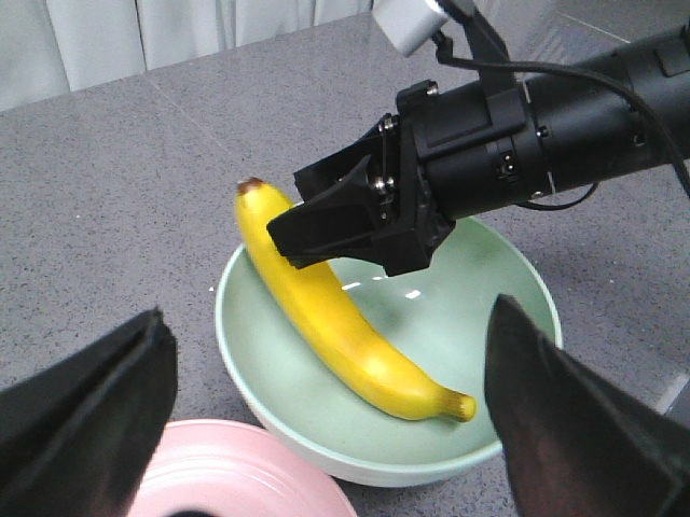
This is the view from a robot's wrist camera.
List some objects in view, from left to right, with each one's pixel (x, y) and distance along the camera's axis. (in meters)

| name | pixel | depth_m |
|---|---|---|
| pink bowl | [215, 467] | 0.313 |
| light green bowl | [437, 316] | 0.375 |

